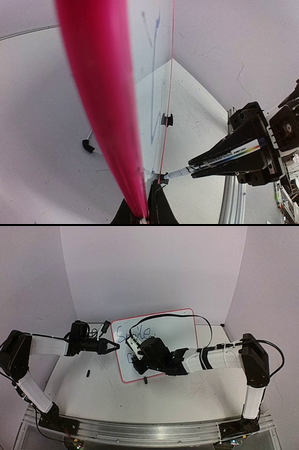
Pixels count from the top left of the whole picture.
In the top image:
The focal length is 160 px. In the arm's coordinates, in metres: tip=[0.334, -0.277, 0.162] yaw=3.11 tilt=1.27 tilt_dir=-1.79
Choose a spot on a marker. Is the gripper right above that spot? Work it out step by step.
Marker: pixel (224, 155)
Spot straight below the gripper: (89, 209)
Error right in the picture ≈ 0.089 m
Error up in the picture ≈ 0.040 m
Picture right, in the arm's axes = (cos(yaw), sin(yaw)) = (cos(3.11), sin(3.11)) = (-1.000, 0.032)
Picture up, in the arm's axes = (-sin(yaw), cos(yaw)) = (-0.032, -1.000)
Move = error right × picture right + error up × picture up = 0.089 × (-1.000, 0.032) + 0.040 × (-0.032, -1.000) = (-0.090, -0.037) m
Target = tip + move = (0.334, -0.277) + (-0.090, -0.037) = (0.244, -0.314) m
Length of the move = √((-0.090)² + (-0.037)²) = 0.097 m
Lined up (within 0.02 m)? 0.097 ≥ 0.02, so no
